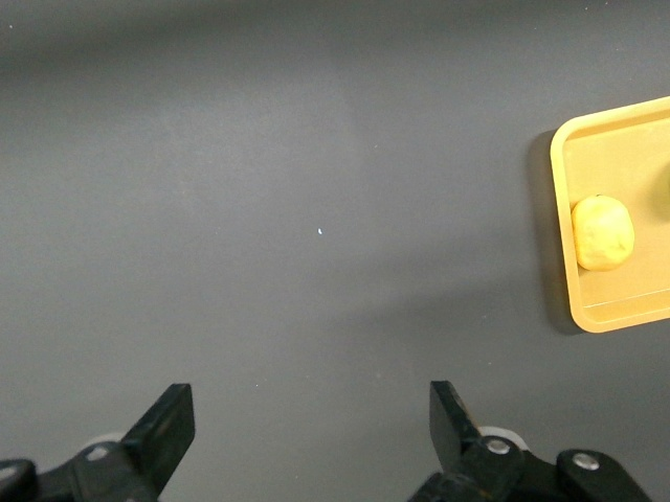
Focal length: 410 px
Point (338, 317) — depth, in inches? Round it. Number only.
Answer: 20
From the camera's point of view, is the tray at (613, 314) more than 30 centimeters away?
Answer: yes
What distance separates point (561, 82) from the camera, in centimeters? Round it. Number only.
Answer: 48
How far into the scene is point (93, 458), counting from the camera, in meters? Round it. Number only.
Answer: 0.10
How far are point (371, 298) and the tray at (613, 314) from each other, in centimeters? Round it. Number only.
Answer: 31
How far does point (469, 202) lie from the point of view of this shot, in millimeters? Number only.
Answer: 501
